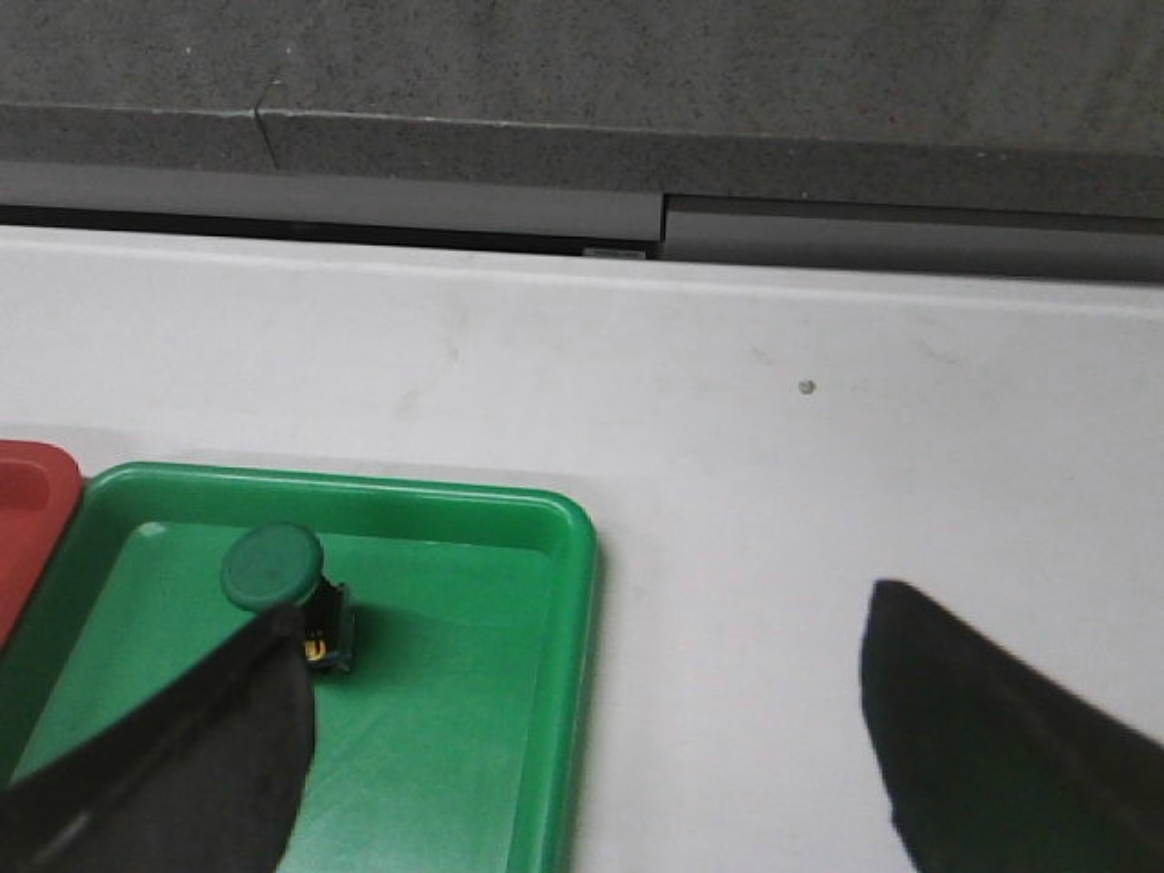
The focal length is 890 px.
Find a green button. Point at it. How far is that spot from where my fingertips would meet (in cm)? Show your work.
Where the fingertips would meet: at (599, 661), depth: about 11.7 cm
Green button: at (273, 564), depth: about 34.3 cm
Ahead = object depth - fingertip depth = 34.3 - 11.7 = 22.6 cm
Right of the fingertips: about -11.8 cm
Down from the fingertips: about 2.5 cm
Distance = sqrt(ahead^2 + right^2 + down^2) = sqrt(22.6^2 + (-11.8)^2 + 2.5^2) = 25.6 cm
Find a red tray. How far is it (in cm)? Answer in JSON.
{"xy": [39, 473], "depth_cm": 43.6}
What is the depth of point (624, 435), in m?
0.472
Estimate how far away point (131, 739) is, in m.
0.081
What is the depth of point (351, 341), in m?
0.519
